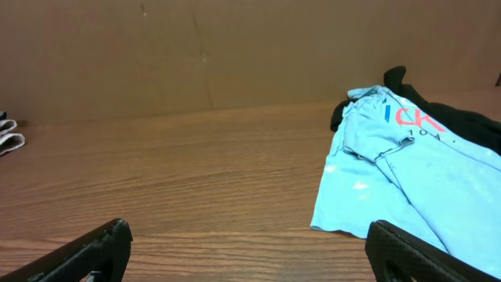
The lateral shift required before the jaws line up with the blue fabric at column 409, row 176 is 209mm to the right.
The scene depth at the blue fabric at column 409, row 176 is 329mm.
